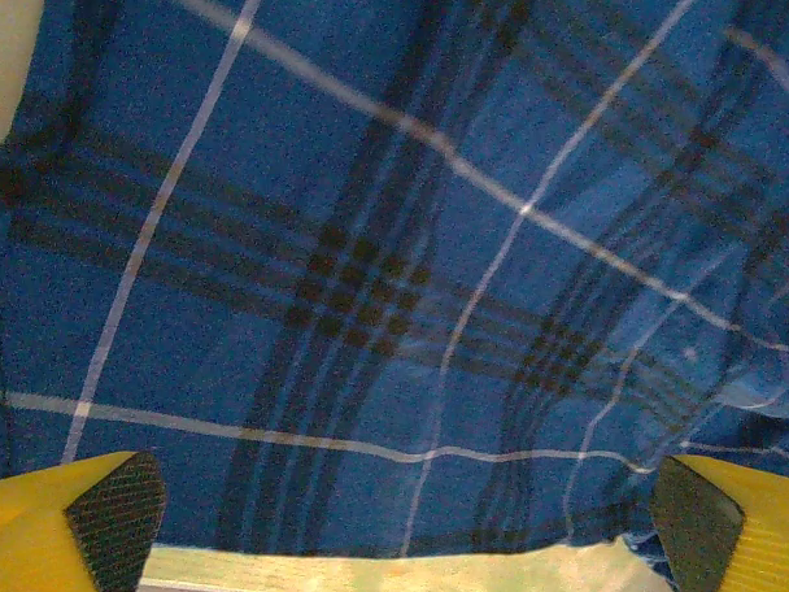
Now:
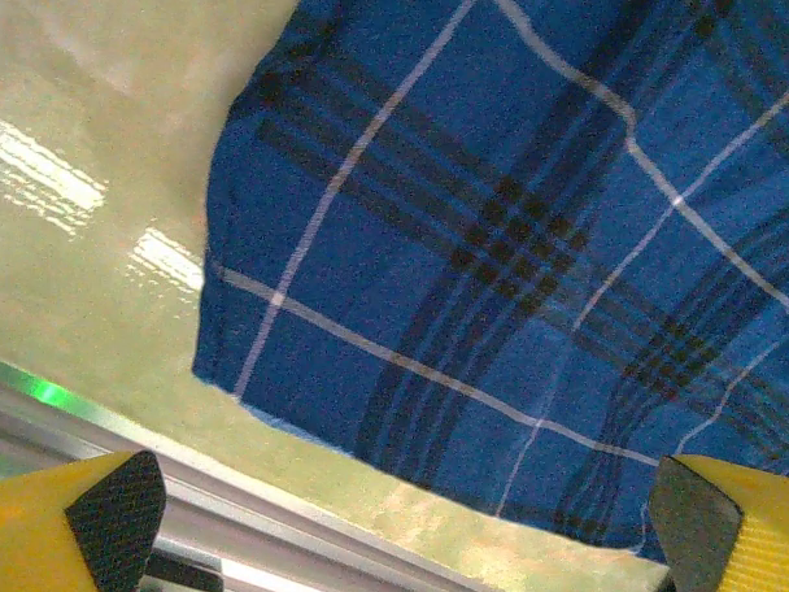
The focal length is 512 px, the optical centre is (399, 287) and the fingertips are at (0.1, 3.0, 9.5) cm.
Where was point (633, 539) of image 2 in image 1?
[560, 533]
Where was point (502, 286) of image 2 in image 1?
[350, 335]
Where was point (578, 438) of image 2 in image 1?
[477, 455]
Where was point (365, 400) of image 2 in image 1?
[219, 485]
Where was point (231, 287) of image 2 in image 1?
[18, 411]
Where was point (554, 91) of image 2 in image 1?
[356, 130]
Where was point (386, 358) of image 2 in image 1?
[235, 437]
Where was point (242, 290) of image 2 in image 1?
[32, 411]
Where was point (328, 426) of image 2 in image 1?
[177, 525]
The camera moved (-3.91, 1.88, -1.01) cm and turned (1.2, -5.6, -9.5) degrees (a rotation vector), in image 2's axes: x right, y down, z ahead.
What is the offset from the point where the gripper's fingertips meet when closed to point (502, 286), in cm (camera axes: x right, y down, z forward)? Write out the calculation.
Same point in image 1: (350, 335)
Lens distortion: small
Corrected for the turn = (350, 335) rotated by (-1.2, 5.6, 9.5) degrees = (392, 341)
Disparity in x = 392 - 502 = -110 px
Pixels from centre = 392 - 399 = -7 px
Depth = (focal length * move right - pixels from centre * move ahead) / disparity = (512 * (-3.91) - (-7) * (-1.01)) / (-110) = (-2001.92 - 7.07) / (-110) = -2008.99 / (-110) = 18.3 cm
Right of the camera = (x - centre x) * depth / focal length = (502 - 399) * 18.3 / 512 = 3.7 cm
Down from the camera = (y - centre y) * depth / focal length = (286 - 287) * 18.3 / 512 = 0.0 cm
Offset = (right, down, depth) - fingertips = (3.7, 0.0, 18.3) - (0.1, 3.0, 9.5) = (3.6, -3.0, 8.8) cm
Is that point where the fingertips would close? no
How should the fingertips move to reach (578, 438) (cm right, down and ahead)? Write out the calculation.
Same point in image 1: (477, 455)
Lens distortion: small
Corrected for the turn = (477, 455) rotated by (-1.2, 5.6, 9.5) degrees = (499, 485)
Disparity in x = 499 - 578 = -79 px
Pixels from centre = 499 - 399 = 100 px
Depth = (focal length * move right - pixels from centre * move ahead) / disparity = (512 * (-3.91) - 100 * (-1.01)) / (-79) = (-2001.92 - (-101)) / (-79) = -1900.92 / (-79) = 24.1 cm
Right of the camera = (x - centre x) * depth / focal length = (578 - 399) * 24.1 / 512 = 8.4 cm
Down from the camera = (y - centre y) * depth / focal length = (438 - 287) * 24.1 / 512 = 7.1 cm
Offset = (right, down, depth) - fingertips = (8.4, 7.1, 24.1) - (0.1, 3.0, 9.5) = (8.3, 4.1, 14.6) cm
Is that point where the fingertips would close? no
